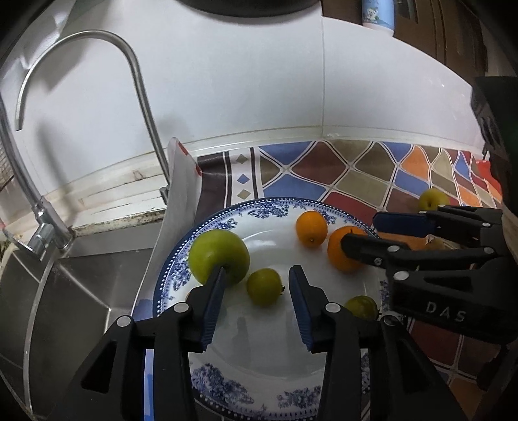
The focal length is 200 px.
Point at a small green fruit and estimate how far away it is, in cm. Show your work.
Pixel: (265, 287)
Endpoints: (249, 295), (280, 279)
Span in the image = sqrt((280 - 249)^2 + (295 - 279)^2) = 35 px
Real span ≈ 2.7 cm
Distance from the camera = focal length * real span / span in the image = 200 * 2.7 / 35 = 15.4 cm
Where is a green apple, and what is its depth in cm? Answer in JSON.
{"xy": [218, 247], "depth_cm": 14.4}
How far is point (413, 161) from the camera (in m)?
0.286
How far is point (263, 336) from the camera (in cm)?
13.2
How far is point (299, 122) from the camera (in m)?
0.276
